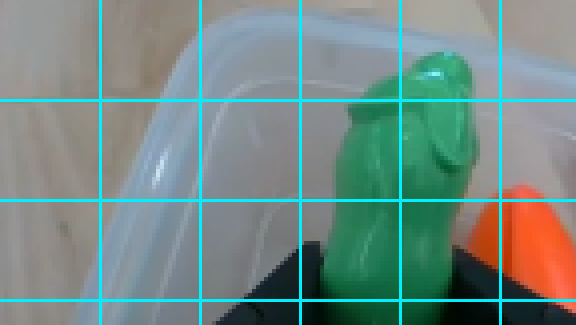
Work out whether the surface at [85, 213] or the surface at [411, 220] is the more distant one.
the surface at [85, 213]

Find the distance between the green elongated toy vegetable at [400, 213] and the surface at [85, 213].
9.9 centimetres

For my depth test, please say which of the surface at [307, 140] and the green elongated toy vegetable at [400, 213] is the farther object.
the surface at [307, 140]

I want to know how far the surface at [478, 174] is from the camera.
14.7 centimetres

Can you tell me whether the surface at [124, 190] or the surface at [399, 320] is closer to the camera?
the surface at [399, 320]

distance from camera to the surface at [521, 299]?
7.0 centimetres

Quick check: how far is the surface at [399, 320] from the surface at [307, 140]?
8.3 centimetres

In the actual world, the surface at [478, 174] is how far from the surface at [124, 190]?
11.3 centimetres

